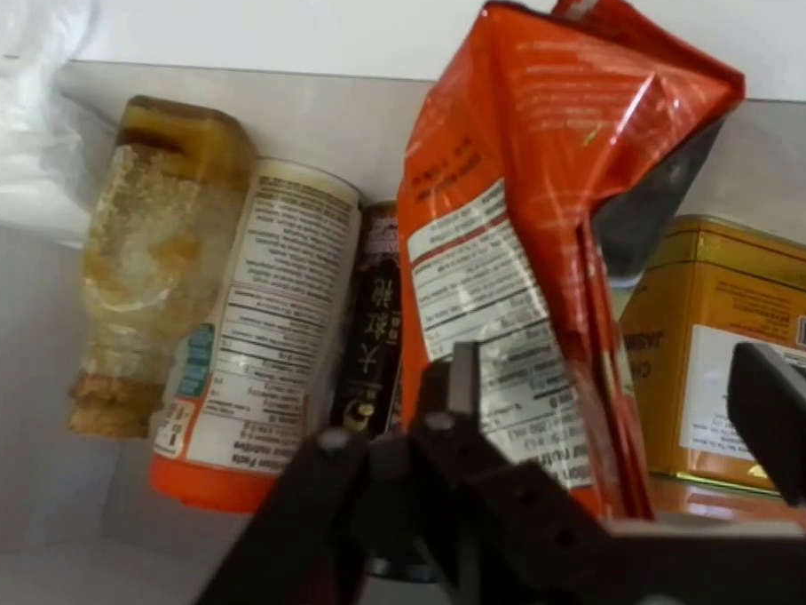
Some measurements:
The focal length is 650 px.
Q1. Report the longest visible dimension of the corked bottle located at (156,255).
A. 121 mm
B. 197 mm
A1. A. 121 mm

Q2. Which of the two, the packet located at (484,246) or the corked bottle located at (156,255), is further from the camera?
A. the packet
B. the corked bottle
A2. B. the corked bottle

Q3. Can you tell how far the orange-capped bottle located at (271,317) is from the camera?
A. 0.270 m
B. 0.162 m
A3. A. 0.270 m

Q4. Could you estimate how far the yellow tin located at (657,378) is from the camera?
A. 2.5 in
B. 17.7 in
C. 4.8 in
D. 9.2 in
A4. D. 9.2 in

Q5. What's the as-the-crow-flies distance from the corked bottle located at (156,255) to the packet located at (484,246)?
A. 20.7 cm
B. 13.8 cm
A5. B. 13.8 cm

